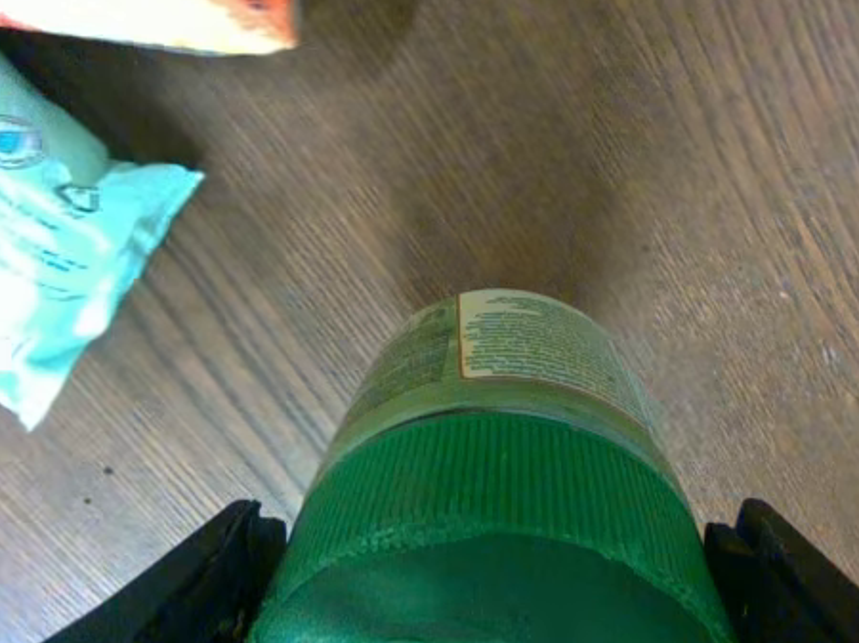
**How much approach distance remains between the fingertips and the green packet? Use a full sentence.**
In the gripper's forward direction, the gap from the tips to the green packet measures 2.4 inches.

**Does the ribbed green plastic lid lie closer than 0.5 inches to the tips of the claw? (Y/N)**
N

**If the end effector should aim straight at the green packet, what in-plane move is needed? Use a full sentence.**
The alignment correction needed for the green packet in the gripper's frame is 4.0 inches to the left and 1.3 inches up.

